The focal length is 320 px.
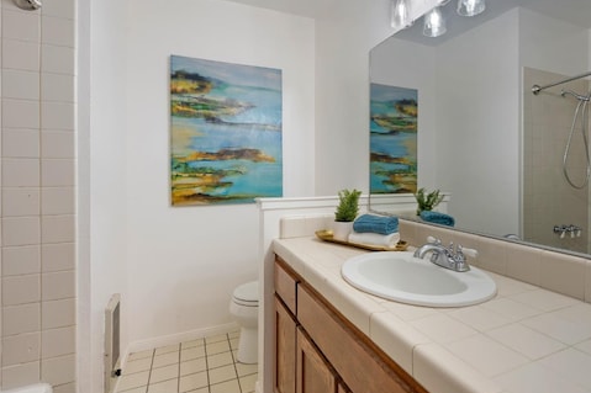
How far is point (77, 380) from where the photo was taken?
1.41 meters

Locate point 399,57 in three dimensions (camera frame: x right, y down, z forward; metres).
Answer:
(0.53, -0.70, 1.52)

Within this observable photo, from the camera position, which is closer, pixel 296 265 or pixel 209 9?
pixel 296 265

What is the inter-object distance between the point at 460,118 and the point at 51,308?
177cm

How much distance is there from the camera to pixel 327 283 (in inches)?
37.2

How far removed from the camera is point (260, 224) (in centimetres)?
155

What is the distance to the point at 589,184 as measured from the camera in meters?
0.79

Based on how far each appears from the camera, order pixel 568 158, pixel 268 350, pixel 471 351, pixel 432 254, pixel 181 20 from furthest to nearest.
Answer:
pixel 181 20, pixel 268 350, pixel 432 254, pixel 568 158, pixel 471 351

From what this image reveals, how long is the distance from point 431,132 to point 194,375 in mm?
1872

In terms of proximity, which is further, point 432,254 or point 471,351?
point 432,254

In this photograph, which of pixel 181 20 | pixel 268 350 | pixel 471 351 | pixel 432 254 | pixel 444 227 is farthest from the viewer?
pixel 181 20

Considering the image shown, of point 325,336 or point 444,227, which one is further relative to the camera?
point 444,227

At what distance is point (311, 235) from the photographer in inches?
62.6

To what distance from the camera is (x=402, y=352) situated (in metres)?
0.60

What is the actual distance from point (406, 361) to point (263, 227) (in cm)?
102

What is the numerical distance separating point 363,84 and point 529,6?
100cm

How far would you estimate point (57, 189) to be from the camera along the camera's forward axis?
4.42 ft

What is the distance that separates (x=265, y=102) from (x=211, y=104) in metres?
0.39

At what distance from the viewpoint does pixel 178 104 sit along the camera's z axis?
7.43 ft

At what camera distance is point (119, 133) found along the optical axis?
1949 millimetres

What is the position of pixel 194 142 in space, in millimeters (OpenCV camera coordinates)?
(-678, -381, 2304)

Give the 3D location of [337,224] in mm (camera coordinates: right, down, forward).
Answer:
(199, 126, 1444)

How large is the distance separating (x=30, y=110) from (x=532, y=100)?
1768mm
